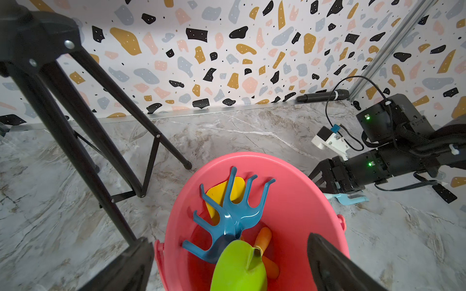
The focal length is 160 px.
what's the side-to-side gap from the fingers to the blue forked plastic rake at (234, 214)
I need it in cm.
Answer:
0.7 right
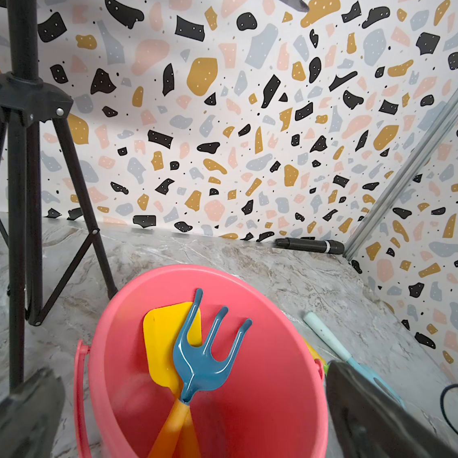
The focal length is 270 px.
what's the side-to-side gap from the fingers to the blue rake at (202, 355)
I need it in cm.
Answer:
0.9 right
